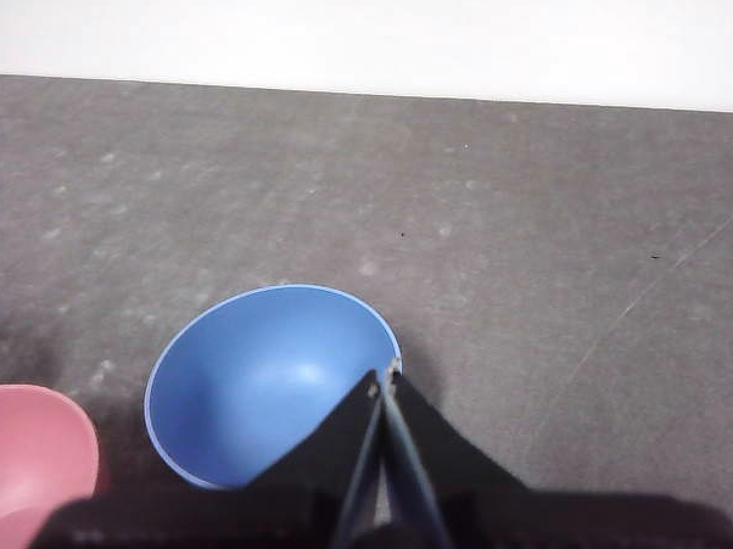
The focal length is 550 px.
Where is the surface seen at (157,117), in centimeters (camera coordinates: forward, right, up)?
(72.2, -26.9, 20.3)

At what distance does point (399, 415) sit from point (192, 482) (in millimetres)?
214

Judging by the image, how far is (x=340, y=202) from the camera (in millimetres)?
568

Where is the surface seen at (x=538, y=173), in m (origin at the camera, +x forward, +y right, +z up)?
(0.587, 0.185, 0.109)

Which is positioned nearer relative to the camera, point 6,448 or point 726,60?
point 6,448

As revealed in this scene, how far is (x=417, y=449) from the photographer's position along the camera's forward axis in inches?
3.54

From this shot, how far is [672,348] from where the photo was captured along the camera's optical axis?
40.7 centimetres

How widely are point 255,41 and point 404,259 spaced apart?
41.8cm

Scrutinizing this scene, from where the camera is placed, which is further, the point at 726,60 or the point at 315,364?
the point at 726,60

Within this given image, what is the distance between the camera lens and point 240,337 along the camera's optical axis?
0.38 meters

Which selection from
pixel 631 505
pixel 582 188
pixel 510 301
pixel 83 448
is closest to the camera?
pixel 631 505

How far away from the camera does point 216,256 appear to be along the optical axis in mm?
514

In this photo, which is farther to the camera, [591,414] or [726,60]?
[726,60]

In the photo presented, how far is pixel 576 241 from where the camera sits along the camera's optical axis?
0.50 m

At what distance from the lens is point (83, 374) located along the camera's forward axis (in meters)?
0.42

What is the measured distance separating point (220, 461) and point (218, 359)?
6.6 centimetres

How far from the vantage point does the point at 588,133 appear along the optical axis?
0.64 metres

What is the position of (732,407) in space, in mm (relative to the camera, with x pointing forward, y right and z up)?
(368, 249, -91)

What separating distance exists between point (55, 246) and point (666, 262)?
56.3cm

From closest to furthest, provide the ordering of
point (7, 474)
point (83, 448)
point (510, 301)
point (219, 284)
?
point (83, 448) < point (7, 474) < point (510, 301) < point (219, 284)

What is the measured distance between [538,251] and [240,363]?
282 mm

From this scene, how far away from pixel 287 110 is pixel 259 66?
86 mm

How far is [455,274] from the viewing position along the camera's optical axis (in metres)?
0.48
